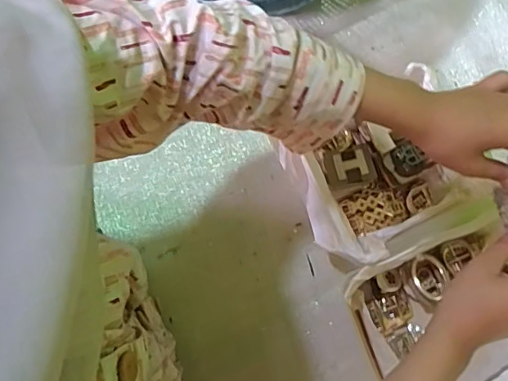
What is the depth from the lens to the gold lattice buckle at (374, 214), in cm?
51.9
